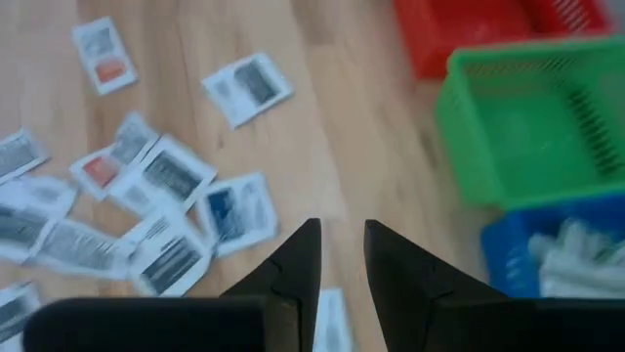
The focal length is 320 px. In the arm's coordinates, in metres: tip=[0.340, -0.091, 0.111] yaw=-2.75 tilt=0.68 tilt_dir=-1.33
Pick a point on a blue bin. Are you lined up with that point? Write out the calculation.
Blue bin: at (513, 267)
Spot straight below the gripper: (308, 256)
Error right in the picture ≈ 0.130 m
Error up in the picture ≈ -0.008 m
Picture right, in the arm's axes = (cos(yaw), sin(yaw)) = (cos(-2.75), sin(-2.75)) = (-0.924, -0.382)
Picture up, in the arm's axes = (-sin(yaw), cos(yaw)) = (0.382, -0.924)
Move = error right × picture right + error up × picture up = 0.130 × (-0.924, -0.382) + (-0.008) × (0.382, -0.924) = (-0.123, -0.042) m
Target = tip + move = (0.340, -0.091) + (-0.123, -0.042) = (0.217, -0.133) m
Distance to move = √((-0.123)² + (-0.042)²) = 0.130 m
Lined up (within 0.02 m)? 0.130 ≥ 0.02, so no
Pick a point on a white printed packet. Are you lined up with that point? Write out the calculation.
White printed packet: at (248, 87)
Spot straight below the gripper: (308, 256)
Error right in the picture ≈ -0.050 m
Error up in the picture ≈ 0.132 m
Picture right, in the arm's axes = (cos(yaw), sin(yaw)) = (cos(-2.75), sin(-2.75)) = (-0.924, -0.382)
Picture up, in the arm's axes = (-sin(yaw), cos(yaw)) = (0.382, -0.924)
Move = error right × picture right + error up × picture up = -0.050 × (-0.924, -0.382) + 0.132 × (0.382, -0.924) = (0.097, -0.103) m
Target = tip + move = (0.340, -0.091) + (0.097, -0.103) = (0.437, -0.194) m
Distance to move = √(0.097² + (-0.103)²) = 0.141 m
Lined up (within 0.02 m)? 0.141 ≥ 0.02, so no
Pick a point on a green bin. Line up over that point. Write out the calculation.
Green bin: at (530, 109)
Spot straight below the gripper: (308, 256)
Error right in the picture ≈ 0.196 m
Error up in the picture ≈ 0.128 m
Picture right, in the arm's axes = (cos(yaw), sin(yaw)) = (cos(-2.75), sin(-2.75)) = (-0.924, -0.382)
Picture up, in the arm's axes = (-sin(yaw), cos(yaw)) = (0.382, -0.924)
Move = error right × picture right + error up × picture up = 0.196 × (-0.924, -0.382) + 0.128 × (0.382, -0.924) = (-0.132, -0.193) m
Target = tip + move = (0.340, -0.091) + (-0.132, -0.193) = (0.208, -0.284) m
Distance to move = √((-0.132)² + (-0.193)²) = 0.234 m
Lined up before the move (within 0.02 m)? 0.234 ≥ 0.02, so no
